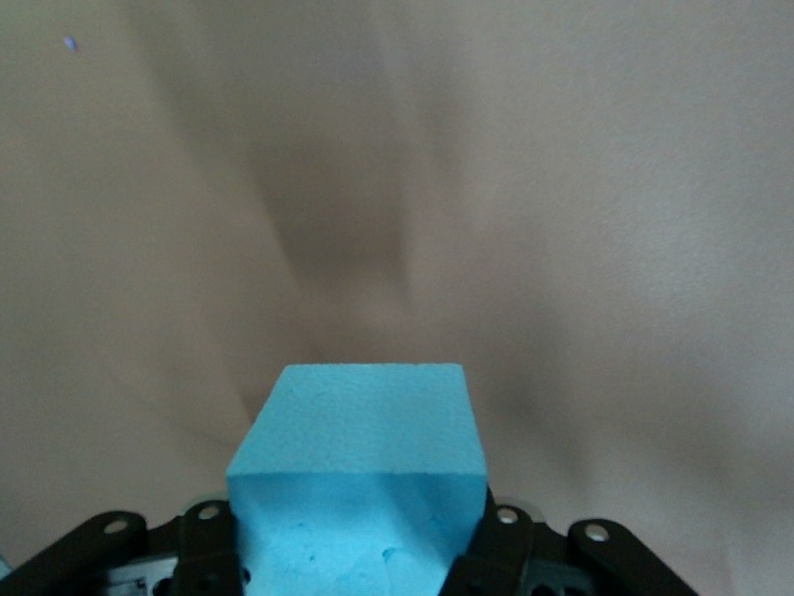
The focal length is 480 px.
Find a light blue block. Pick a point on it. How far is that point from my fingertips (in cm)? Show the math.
Where the fingertips would meet: pixel (370, 485), depth ~ 16.4 cm
Light blue block: pixel (356, 477), depth ~ 10.3 cm
Forward = object depth - fingertip depth = 10.3 - 16.4 = -6.1 cm
Right of the fingertips ~ 0.1 cm
Down from the fingertips ~ -2.5 cm
Total distance = sqrt(forward**2 + right**2 + down**2) = sqrt((-6.1)**2 + 0.1**2 + (-2.5)**2) = 6.6 cm
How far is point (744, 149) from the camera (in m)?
0.198
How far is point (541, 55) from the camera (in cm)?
19.8
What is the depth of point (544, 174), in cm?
21.9
